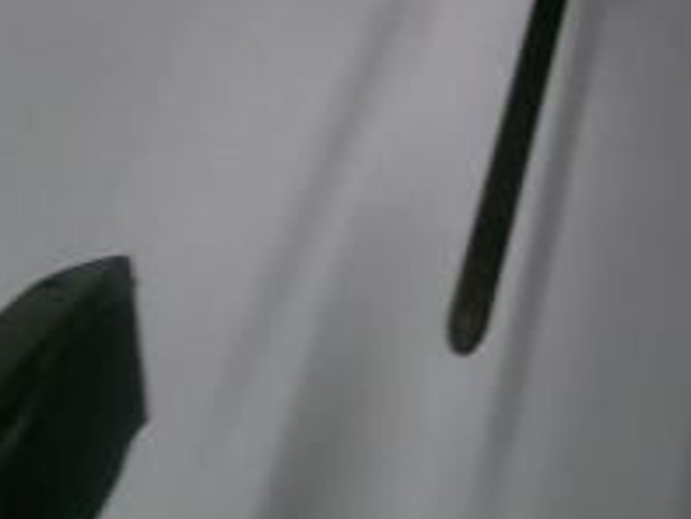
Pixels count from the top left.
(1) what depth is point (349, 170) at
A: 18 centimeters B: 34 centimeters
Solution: A
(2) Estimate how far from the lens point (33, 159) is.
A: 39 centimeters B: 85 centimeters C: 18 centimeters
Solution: C
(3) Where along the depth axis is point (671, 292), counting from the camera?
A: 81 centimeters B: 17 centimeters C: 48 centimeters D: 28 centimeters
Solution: B
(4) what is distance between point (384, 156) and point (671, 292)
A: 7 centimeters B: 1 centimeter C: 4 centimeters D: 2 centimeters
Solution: A
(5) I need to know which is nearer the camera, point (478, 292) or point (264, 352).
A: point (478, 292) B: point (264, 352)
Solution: A
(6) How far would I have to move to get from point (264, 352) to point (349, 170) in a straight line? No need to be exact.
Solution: 5 centimeters
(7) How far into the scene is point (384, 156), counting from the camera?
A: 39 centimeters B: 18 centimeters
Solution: B
